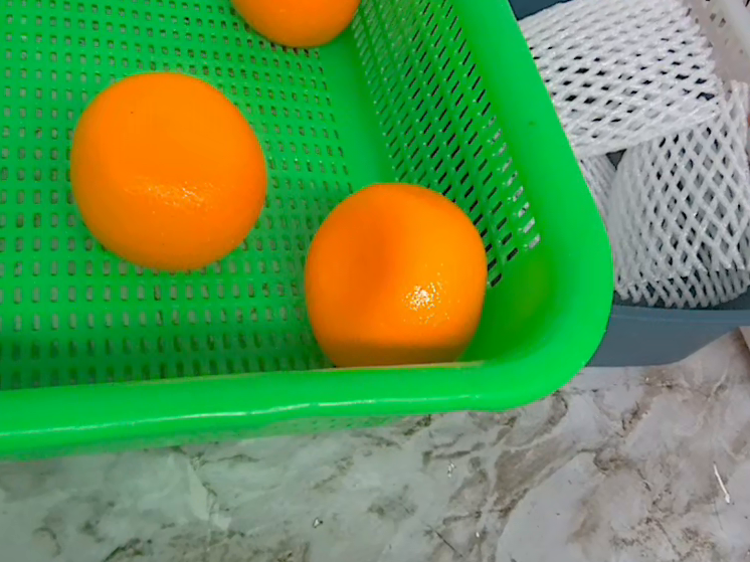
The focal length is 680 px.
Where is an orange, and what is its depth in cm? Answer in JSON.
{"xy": [394, 269], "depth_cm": 24.0}
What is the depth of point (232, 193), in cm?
25.7
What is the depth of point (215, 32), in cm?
36.4
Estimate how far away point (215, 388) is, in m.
0.172
